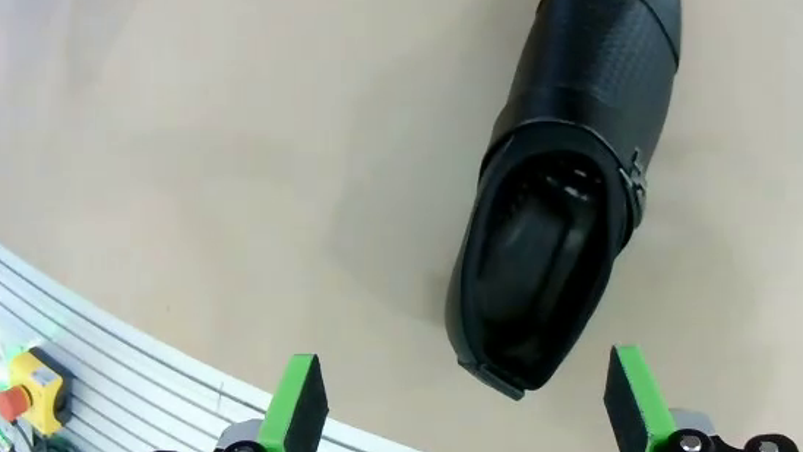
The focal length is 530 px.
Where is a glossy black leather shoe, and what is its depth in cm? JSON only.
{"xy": [579, 123], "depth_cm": 21.5}
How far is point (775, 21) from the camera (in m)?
0.286
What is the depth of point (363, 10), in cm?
31.0
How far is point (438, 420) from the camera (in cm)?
33.4
